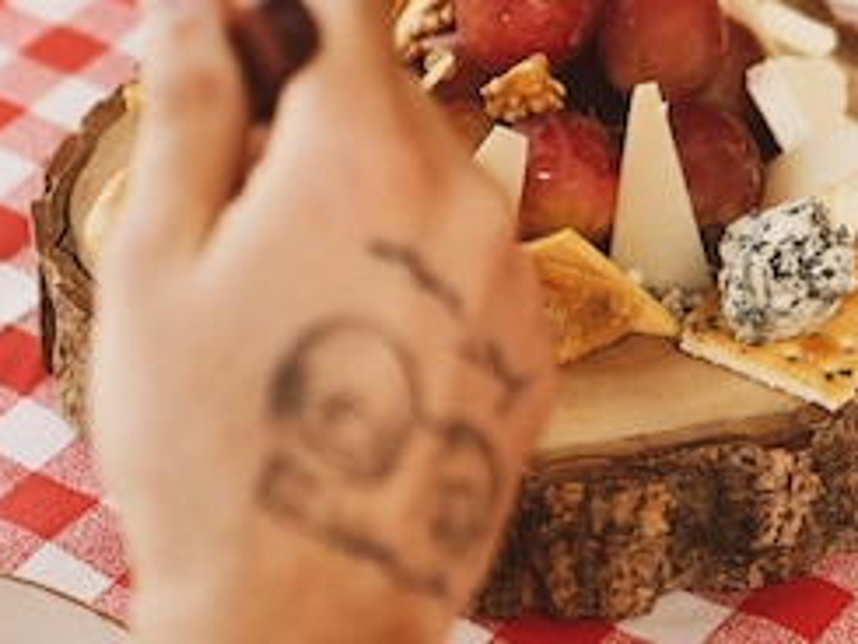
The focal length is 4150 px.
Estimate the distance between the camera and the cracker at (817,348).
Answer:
The cracker at (817,348) is at a depth of 38.2 inches.
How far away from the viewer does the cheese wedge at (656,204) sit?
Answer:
Along the camera's viewing axis, the cheese wedge at (656,204) is 38.8 inches out.
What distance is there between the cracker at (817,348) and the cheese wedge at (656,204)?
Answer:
In the real scene, the cracker at (817,348) and the cheese wedge at (656,204) are separated by 2.0 inches, point to point.
